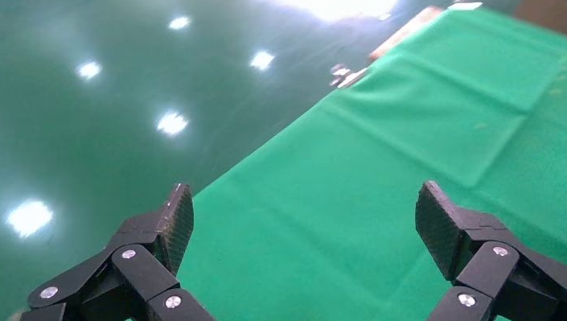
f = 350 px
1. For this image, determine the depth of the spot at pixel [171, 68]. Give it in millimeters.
Somewhere near 736 mm.
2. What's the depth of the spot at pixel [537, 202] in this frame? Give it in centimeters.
The depth is 56.4 cm.
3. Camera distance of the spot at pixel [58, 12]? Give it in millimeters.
Looks like 841 mm.
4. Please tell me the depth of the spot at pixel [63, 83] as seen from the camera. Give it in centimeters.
Estimated at 69.5 cm.
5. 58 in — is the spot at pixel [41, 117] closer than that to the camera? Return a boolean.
True
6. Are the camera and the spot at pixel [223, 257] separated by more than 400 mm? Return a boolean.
True
